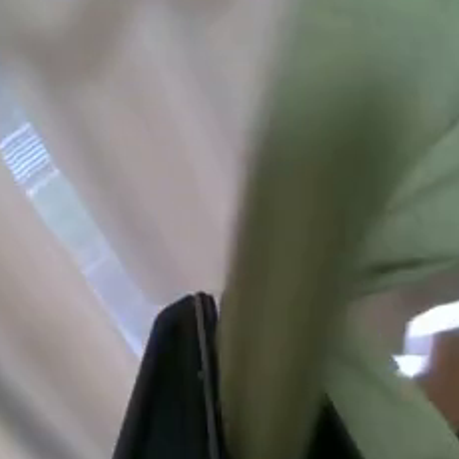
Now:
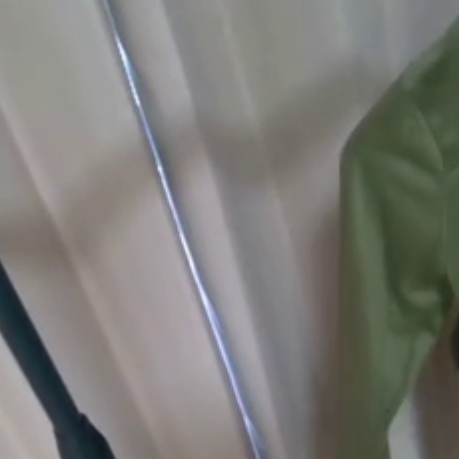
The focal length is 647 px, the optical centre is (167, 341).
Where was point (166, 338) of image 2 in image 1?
[13, 237]
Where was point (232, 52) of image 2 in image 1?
out of view
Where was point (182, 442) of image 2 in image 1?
[61, 334]
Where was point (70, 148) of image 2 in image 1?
out of view
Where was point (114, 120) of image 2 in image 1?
out of view
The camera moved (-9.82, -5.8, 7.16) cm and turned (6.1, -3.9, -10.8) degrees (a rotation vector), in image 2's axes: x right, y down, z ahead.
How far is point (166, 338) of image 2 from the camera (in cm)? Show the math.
Match in image 1: (13, 237)
Lens distortion: small
Corrected for the turn = (13, 237) rotated by (-6.1, 3.9, 10.8) degrees = (76, 285)
Parallax in x = 76 − 166 = -90 px
Pixels from centre = 76 − 167 = -91 px
Depth = (focal length × move right − pixels from centre × move ahead) ÷ parallax = (647 × (-9.82) − (-91) × 7.16) ÷ (-90) = (-6353.54 − (-651.56)) ÷ (-90) = -5701.98 ÷ (-90) = 63.4 cm
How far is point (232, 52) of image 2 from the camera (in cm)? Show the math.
Match in image 1: out of view, so can't triangulate
Estimated depth ≈ 48.3 cm
